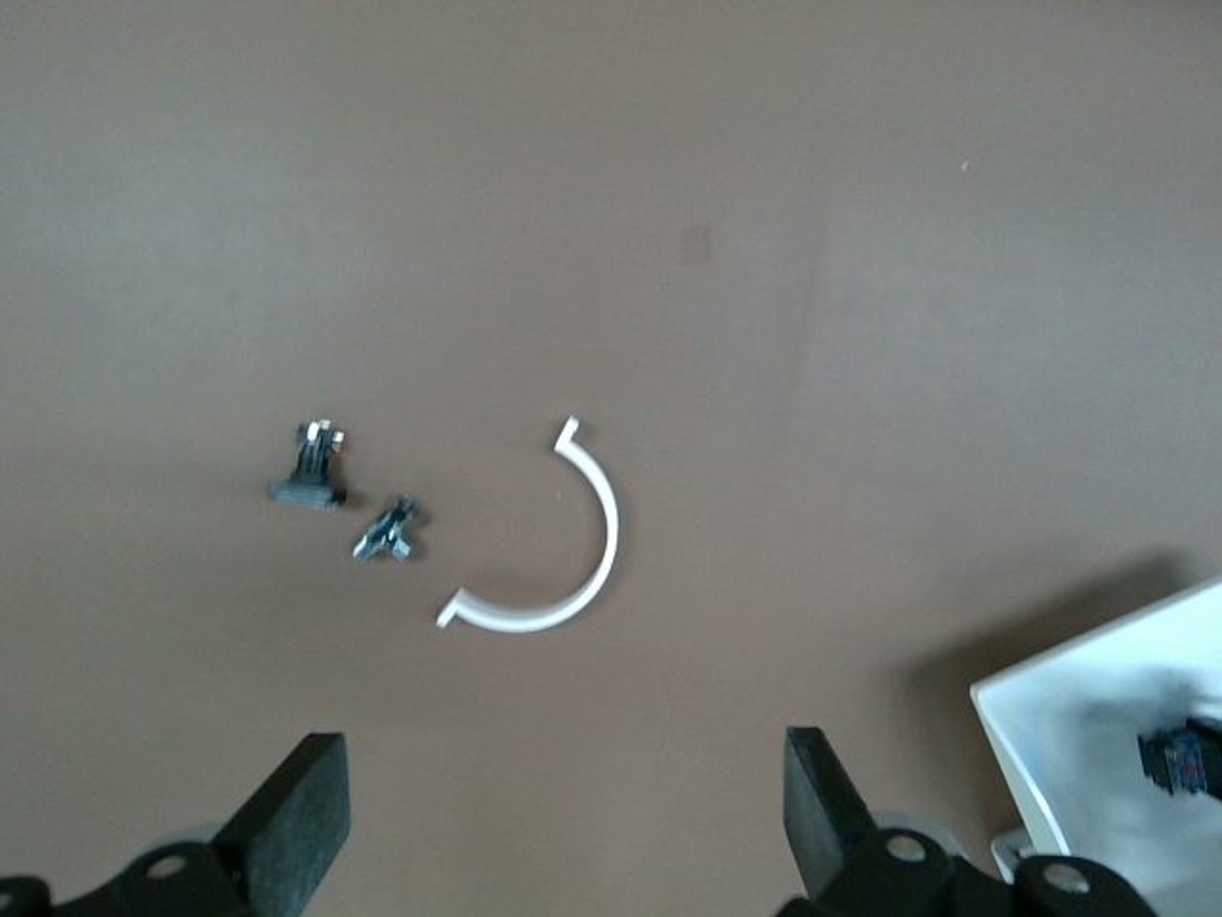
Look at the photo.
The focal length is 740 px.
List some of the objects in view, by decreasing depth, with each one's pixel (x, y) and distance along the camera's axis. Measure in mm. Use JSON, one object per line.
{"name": "white curved plastic piece", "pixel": [464, 604], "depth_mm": 594}
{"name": "black plastic part", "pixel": [384, 535], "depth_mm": 585}
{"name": "black plastic part", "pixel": [310, 484], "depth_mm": 572}

